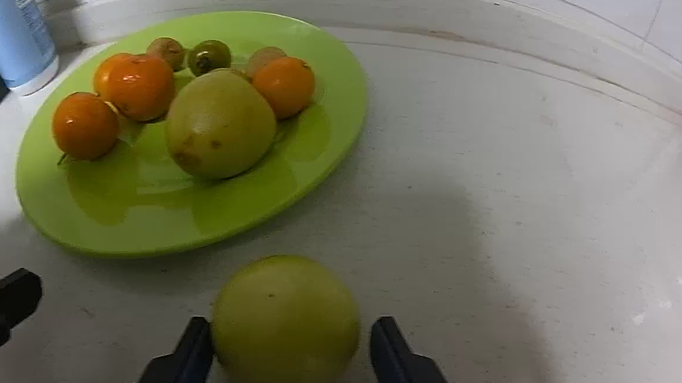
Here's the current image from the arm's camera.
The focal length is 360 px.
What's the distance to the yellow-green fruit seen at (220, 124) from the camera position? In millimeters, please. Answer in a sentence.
The distance from the camera to the yellow-green fruit seen at (220, 124) is 141 millimeters.
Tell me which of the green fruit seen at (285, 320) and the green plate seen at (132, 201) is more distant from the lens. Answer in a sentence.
For the green fruit seen at (285, 320) versus the green plate seen at (132, 201), the deeper object is the green plate.
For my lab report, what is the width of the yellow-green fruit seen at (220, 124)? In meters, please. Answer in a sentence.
The yellow-green fruit seen at (220, 124) measures 0.046 meters across.
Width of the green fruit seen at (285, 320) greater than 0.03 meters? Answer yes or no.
Yes.
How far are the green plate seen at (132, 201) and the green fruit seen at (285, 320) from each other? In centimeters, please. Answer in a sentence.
The distance separating the green plate seen at (132, 201) and the green fruit seen at (285, 320) is roughly 11.2 centimeters.
